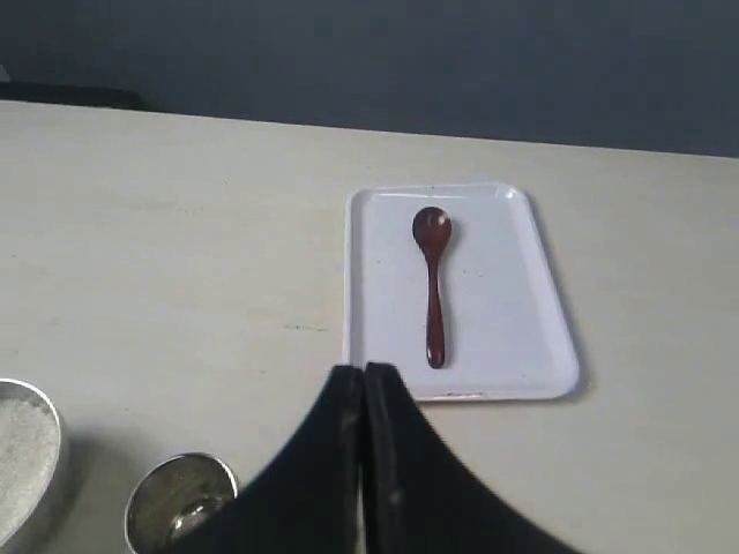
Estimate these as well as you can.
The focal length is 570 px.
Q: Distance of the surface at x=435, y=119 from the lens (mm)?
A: 945 mm
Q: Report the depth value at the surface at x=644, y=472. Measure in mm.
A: 421 mm
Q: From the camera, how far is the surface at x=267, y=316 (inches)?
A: 20.9 in
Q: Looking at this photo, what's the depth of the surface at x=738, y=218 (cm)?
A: 58.5 cm
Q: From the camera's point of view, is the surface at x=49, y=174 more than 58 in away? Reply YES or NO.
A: NO
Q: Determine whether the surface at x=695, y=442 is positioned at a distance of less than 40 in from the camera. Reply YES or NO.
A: YES
